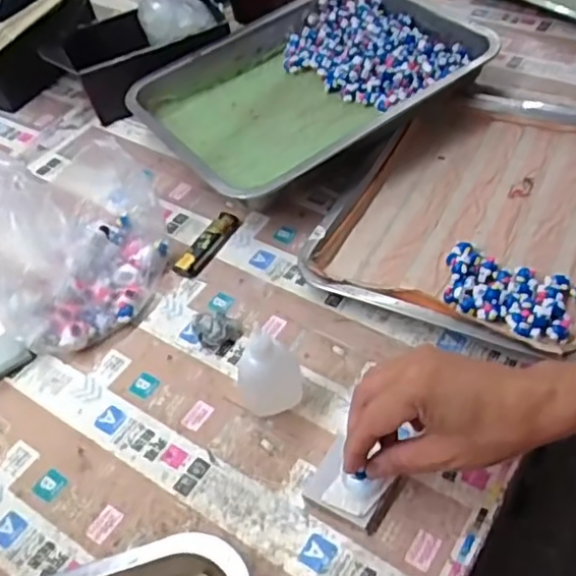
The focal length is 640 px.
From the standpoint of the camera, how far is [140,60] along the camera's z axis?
0.699m

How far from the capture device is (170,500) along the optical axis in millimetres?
447

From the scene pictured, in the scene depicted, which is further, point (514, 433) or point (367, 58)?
point (367, 58)

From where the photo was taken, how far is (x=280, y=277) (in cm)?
57.0

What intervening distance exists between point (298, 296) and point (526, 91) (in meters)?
0.327

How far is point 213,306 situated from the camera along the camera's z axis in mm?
556

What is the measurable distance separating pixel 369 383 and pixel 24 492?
0.848 ft

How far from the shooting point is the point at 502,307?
0.492 metres

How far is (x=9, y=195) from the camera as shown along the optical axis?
0.532m

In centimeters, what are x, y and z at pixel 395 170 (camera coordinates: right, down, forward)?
(10.6, -11.6, 62.4)

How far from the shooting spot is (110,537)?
43.6cm

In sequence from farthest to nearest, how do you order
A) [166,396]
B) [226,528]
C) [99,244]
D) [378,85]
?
[378,85] → [99,244] → [166,396] → [226,528]

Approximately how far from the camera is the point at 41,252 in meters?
0.544

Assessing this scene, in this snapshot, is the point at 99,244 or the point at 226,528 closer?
the point at 226,528

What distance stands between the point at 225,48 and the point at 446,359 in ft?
1.615

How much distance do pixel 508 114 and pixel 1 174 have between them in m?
0.475

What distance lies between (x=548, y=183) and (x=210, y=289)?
32.7cm

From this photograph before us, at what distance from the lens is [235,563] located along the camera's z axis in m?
0.392

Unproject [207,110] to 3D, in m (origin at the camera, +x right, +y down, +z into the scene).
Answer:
(-0.088, -0.195, 0.707)

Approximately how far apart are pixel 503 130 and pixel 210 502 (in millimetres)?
449

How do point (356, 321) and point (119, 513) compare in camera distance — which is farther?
point (356, 321)

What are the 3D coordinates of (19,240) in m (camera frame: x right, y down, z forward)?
(-0.214, -0.038, 0.532)

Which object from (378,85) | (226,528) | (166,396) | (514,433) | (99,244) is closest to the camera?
(514,433)
